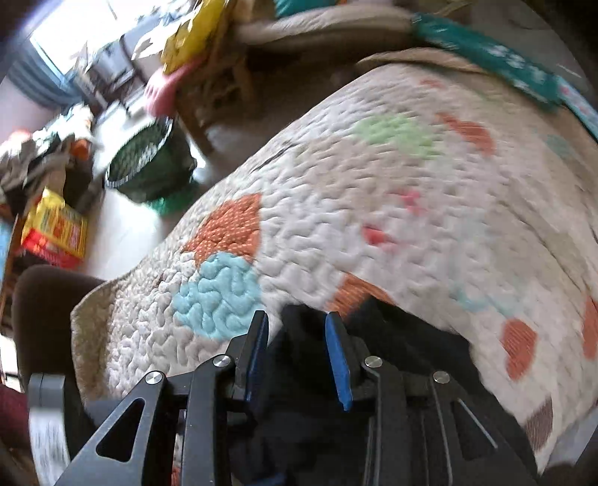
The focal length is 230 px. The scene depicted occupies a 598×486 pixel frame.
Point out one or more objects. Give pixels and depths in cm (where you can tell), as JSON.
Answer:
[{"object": "green basket", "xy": [145, 164], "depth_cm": 46.3}, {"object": "bedspread", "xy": [373, 209], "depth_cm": 19.1}, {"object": "pants", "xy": [403, 336]}]

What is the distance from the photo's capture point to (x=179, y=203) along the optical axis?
0.677 meters

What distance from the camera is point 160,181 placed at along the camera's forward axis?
53.5 centimetres

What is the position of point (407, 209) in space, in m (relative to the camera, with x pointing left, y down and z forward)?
(-0.101, -0.043, 0.186)

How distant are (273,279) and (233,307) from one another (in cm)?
4.2

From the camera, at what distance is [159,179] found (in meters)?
0.526

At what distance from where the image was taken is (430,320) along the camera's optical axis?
0.157 meters

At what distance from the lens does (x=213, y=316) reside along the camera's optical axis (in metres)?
0.186

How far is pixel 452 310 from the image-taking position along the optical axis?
0.156 metres

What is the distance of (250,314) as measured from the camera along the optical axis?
181 mm

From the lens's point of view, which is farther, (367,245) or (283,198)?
(283,198)

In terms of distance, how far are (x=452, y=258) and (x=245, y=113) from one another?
95.7 centimetres

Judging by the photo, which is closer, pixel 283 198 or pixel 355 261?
pixel 355 261

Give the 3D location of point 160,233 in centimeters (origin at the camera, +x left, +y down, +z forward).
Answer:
(45.9, -8.2, 67.9)

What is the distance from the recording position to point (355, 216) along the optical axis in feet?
0.630

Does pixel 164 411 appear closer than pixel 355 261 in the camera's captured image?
Yes

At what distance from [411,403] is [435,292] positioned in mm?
125

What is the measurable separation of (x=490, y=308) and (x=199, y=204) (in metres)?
0.342
